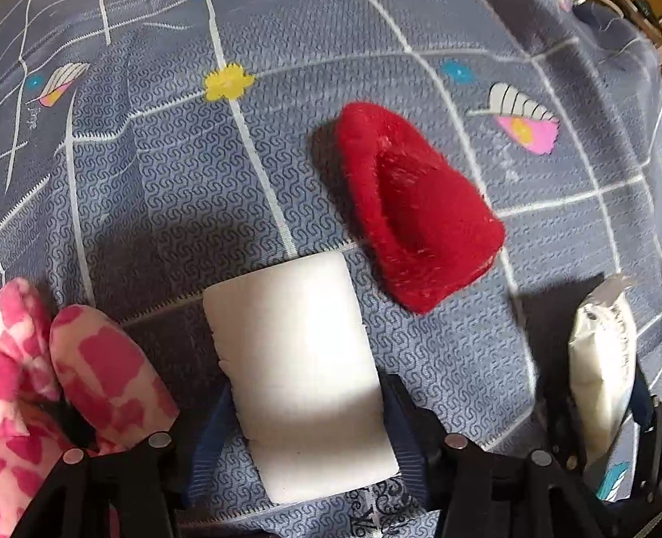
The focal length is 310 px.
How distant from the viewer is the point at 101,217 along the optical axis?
0.397ft

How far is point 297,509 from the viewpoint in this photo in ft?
0.347

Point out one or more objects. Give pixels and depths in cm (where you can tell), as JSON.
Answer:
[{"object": "pink spotted plush toy", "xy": [12, 398]}, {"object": "red knitted sock", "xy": [415, 217]}, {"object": "white sponge block", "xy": [294, 338], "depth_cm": 10.5}, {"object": "blue patterned tablecloth", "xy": [173, 207], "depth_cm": 12.4}]

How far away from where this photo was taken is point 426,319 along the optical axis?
129 millimetres

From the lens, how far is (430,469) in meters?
0.065

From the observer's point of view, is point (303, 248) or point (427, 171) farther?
point (303, 248)

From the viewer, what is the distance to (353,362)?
10.6 centimetres

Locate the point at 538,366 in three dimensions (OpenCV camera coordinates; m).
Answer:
(0.110, 0.047, 0.130)

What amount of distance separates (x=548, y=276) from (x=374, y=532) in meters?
0.153

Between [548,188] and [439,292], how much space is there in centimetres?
10.2

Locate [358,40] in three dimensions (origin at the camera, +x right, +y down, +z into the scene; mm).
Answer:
(19, -132, 142)

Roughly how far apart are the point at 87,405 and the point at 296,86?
169 mm

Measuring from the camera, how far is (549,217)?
13.8 centimetres

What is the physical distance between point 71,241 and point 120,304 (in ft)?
0.144

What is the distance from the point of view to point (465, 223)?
0.099 metres

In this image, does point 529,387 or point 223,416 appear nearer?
point 223,416

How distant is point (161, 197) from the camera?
124 mm
